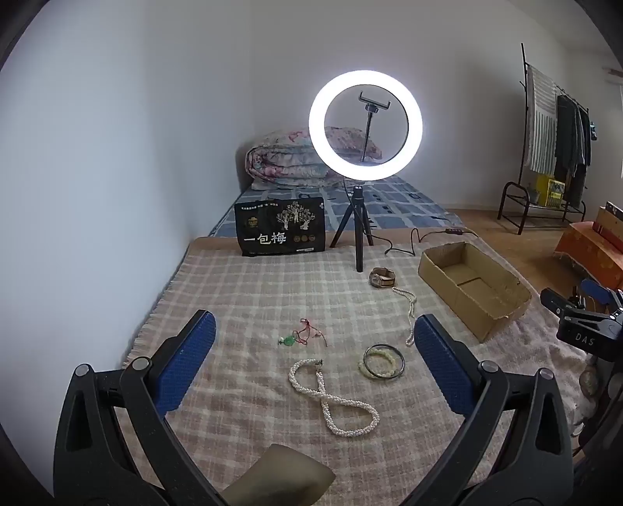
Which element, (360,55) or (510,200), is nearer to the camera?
(360,55)

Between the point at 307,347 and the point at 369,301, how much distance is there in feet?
0.55

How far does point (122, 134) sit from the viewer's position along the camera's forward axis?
333 mm

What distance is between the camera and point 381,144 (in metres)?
1.66

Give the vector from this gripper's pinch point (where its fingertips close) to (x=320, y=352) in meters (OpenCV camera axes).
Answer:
(0.013, 0.142, 0.241)

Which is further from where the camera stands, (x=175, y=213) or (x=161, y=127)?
(x=175, y=213)

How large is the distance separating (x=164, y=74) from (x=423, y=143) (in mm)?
1802

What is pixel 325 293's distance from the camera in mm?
506

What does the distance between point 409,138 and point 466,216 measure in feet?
5.59

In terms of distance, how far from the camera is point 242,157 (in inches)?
51.88

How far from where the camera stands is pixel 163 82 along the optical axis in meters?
0.43

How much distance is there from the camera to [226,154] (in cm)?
101.5

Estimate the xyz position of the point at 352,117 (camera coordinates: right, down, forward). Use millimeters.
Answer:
(291, -936, 1563)

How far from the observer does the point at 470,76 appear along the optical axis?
1307mm

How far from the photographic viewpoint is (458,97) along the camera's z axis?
1.42m

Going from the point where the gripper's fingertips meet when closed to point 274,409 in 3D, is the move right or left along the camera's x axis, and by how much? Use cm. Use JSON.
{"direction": "left", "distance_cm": 5.3}

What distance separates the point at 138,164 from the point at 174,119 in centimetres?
21.8

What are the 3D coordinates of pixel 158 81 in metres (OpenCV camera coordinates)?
(-0.393, -0.419, 0.410)

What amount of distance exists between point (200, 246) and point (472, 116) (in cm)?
219.8

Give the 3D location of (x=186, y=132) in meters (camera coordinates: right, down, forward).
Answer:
(-0.394, -0.353, 0.615)

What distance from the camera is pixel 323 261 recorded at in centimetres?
61.8

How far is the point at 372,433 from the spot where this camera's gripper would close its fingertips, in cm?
25.4

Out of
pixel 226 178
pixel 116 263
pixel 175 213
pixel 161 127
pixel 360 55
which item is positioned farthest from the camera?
pixel 360 55

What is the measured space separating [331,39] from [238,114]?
0.94 metres

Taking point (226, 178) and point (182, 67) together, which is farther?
point (226, 178)

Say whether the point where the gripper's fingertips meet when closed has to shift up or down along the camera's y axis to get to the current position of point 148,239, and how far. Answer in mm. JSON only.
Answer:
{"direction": "up", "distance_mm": 50}

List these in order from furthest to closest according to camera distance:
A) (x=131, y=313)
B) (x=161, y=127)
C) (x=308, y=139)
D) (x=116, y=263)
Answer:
(x=308, y=139) > (x=161, y=127) > (x=131, y=313) > (x=116, y=263)
